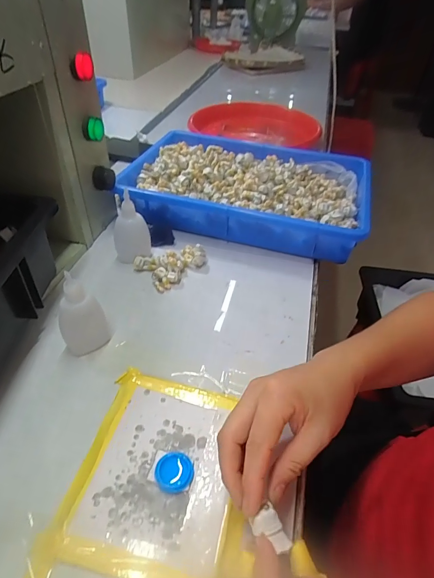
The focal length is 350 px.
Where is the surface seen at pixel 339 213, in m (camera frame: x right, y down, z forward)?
(0.175, -0.107, 0.502)

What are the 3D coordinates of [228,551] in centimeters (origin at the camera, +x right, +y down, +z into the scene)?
(0.8, 17.9, 24.0)

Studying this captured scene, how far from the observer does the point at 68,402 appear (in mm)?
327

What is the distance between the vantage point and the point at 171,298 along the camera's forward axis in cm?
43.3

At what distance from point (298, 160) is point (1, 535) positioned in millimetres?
638

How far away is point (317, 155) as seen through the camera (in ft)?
2.02

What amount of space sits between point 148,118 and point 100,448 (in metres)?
0.92

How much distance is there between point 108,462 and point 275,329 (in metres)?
0.21

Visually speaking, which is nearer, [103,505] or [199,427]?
[103,505]

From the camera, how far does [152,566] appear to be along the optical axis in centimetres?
23.7

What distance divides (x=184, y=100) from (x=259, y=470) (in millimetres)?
1134

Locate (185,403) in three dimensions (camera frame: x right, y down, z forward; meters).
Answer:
(-0.029, 0.106, 0.325)

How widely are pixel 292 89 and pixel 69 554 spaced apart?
5.273 feet

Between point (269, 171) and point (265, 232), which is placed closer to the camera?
point (265, 232)

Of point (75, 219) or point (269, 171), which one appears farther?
point (269, 171)

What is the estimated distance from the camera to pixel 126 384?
33.4 cm

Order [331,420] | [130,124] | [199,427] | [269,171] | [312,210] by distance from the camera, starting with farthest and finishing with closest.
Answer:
[130,124] → [269,171] → [312,210] → [199,427] → [331,420]

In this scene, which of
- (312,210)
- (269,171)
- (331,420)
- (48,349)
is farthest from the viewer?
(269,171)

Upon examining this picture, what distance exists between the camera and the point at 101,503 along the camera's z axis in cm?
26.2

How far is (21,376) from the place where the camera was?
0.34 meters

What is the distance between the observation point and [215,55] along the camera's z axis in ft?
4.62

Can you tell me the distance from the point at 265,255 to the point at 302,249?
2.05 inches

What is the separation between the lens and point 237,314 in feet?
1.35
